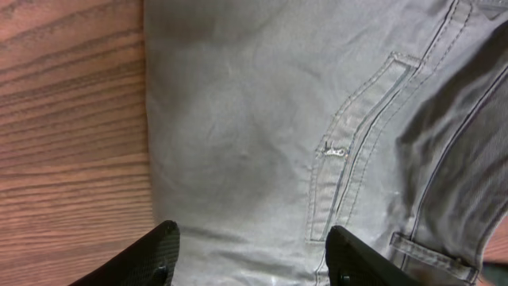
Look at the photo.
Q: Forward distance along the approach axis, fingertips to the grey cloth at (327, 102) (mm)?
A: The grey cloth at (327, 102): 101 millimeters.
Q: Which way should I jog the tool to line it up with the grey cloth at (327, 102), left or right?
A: My answer: right.
